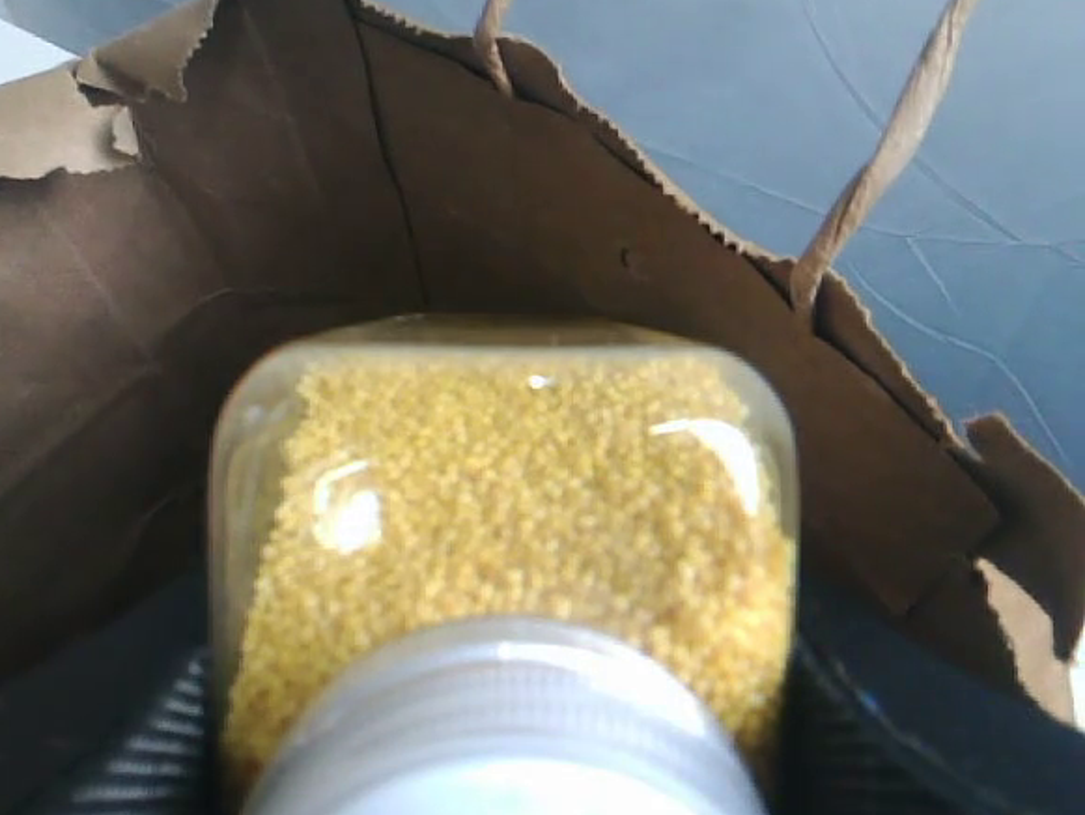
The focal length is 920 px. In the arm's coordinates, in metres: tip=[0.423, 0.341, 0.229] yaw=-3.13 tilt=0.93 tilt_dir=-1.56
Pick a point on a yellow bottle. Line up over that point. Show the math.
Yellow bottle: at (507, 518)
Spot straight below the gripper: (497, 626)
Offset right in the image ≈ -0.001 m
Offset up in the image ≈ -0.004 m
Image right, in the arm's axes = (cos(yaw), sin(yaw)) = (cos(-3.13), sin(-3.13)) = (-1.000, -0.012)
Image up, in the arm's axes = (-sin(yaw), cos(yaw)) = (0.012, -1.000)
Move = offset right × image right + offset up × image up = -0.001 × (-1.000, -0.012) + (-0.004) × (0.012, -1.000) = (0.001, 0.004) m
Goal = tip + move = (0.423, 0.341) + (0.001, 0.004) = (0.424, 0.345) m
Distance to move = √(0.001² + 0.004²) = 0.004 m
Lined up before moving (within 0.02 m)? 0.004 < 0.02, so yes
